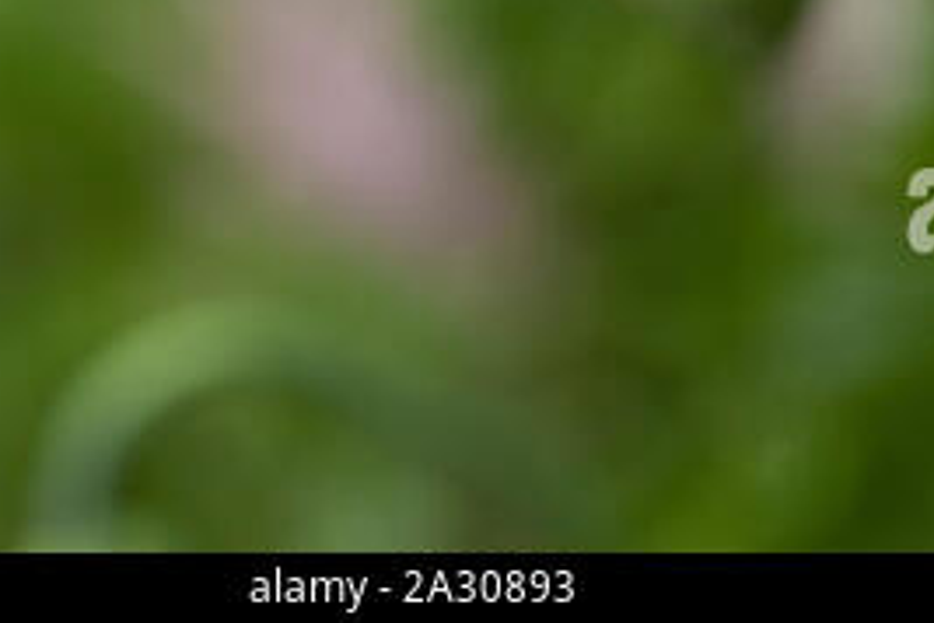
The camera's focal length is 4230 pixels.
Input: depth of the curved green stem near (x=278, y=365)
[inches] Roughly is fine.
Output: 14 inches
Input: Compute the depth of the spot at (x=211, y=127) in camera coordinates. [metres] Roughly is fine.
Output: 0.47 metres
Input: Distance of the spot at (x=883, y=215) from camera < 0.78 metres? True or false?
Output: true
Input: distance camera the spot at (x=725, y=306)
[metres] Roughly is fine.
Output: 0.40 metres
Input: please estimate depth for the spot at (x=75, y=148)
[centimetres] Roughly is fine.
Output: 45 centimetres
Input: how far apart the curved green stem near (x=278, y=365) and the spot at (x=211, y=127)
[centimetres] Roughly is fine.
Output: 11 centimetres
